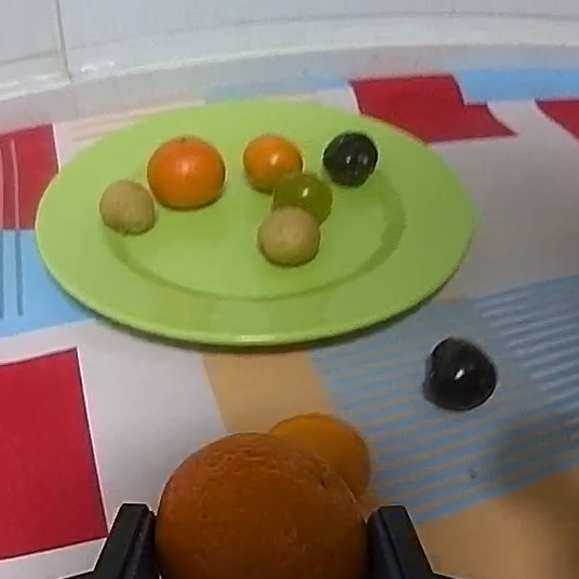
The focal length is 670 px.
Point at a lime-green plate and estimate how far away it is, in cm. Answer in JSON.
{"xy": [193, 281], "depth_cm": 29.5}
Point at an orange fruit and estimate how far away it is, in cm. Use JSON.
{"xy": [259, 529], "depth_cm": 10.2}
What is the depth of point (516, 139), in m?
0.412
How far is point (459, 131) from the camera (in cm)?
41.4
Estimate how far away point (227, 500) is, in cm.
10.5
